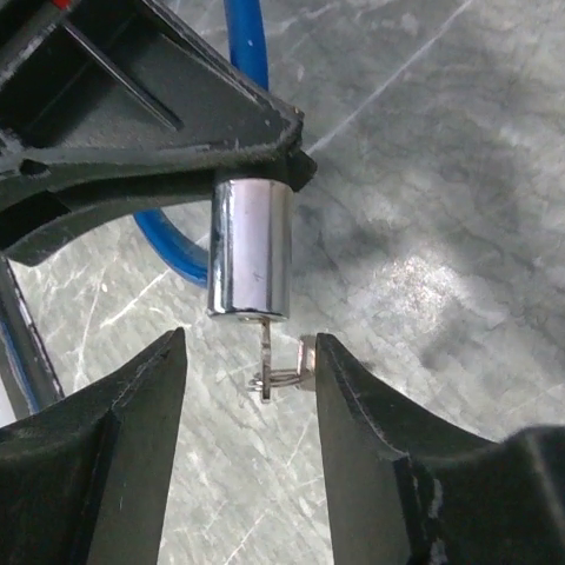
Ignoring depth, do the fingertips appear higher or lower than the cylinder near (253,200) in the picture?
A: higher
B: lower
B
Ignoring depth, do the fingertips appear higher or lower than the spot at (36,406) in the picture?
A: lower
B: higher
B
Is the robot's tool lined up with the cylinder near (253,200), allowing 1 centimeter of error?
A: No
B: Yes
A
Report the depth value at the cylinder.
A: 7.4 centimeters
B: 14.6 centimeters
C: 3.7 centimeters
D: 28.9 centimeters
B
